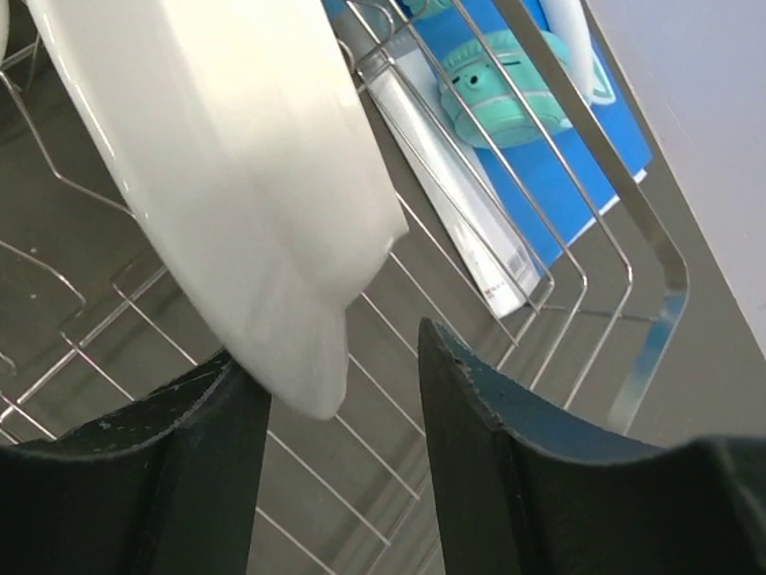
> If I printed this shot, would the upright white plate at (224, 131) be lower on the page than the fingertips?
No.
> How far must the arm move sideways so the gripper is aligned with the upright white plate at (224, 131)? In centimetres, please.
Best guess: 2.1 centimetres left.
